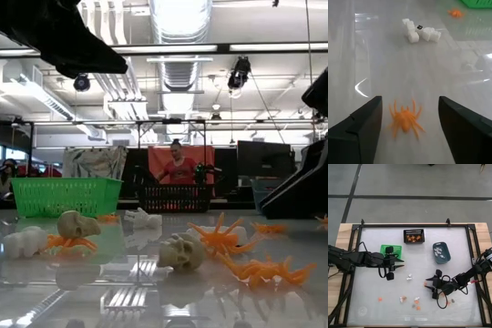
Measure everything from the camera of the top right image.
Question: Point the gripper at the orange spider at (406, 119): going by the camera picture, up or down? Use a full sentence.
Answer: In the camera picture, the jaws need to travel toward the orange spider at (406, 119) by going down.

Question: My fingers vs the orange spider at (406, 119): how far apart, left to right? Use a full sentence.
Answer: The left/right gap between the gripper fingers and the orange spider at (406, 119) measures 0.5 cm to the left.

